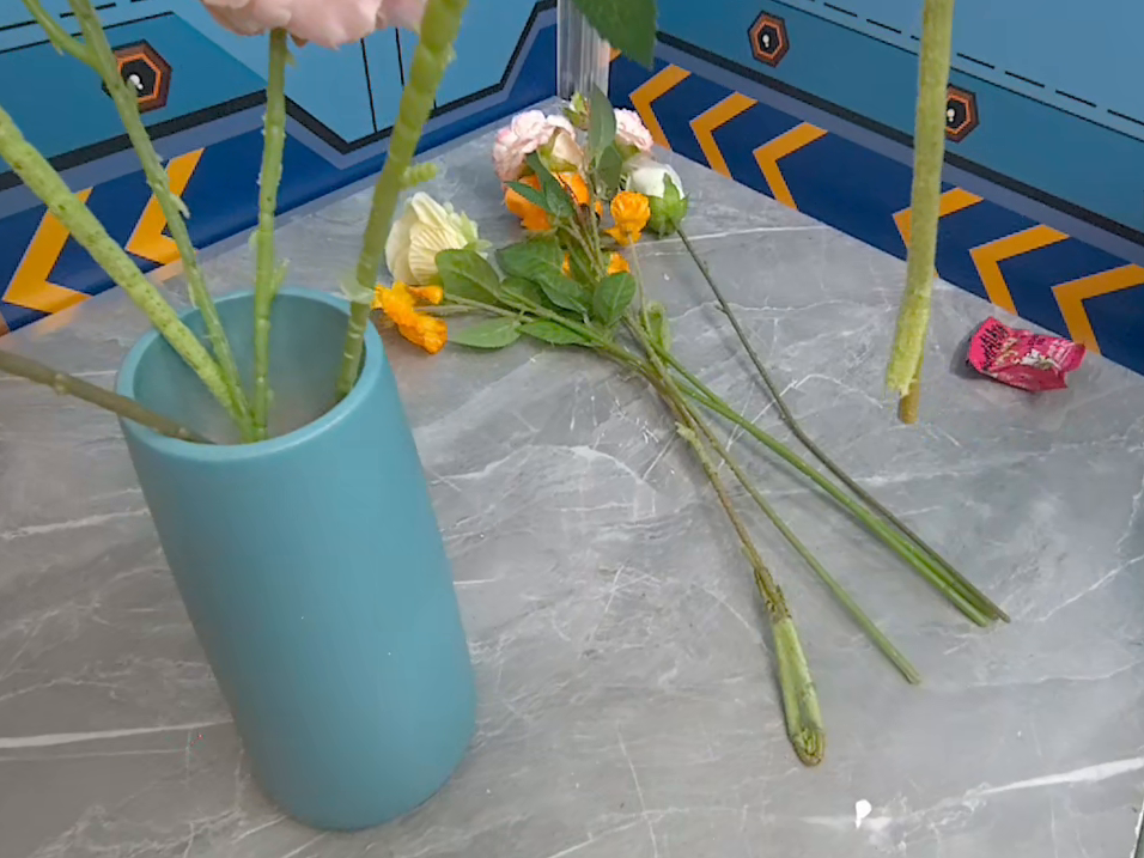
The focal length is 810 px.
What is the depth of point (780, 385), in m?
0.604
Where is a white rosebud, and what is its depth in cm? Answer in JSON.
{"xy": [431, 226], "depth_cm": 59.6}
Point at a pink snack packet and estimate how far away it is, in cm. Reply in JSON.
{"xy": [1022, 357], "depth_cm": 63.9}
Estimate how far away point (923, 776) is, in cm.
41.4
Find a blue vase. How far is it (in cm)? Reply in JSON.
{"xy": [296, 521], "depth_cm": 23.2}
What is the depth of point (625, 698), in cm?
41.9
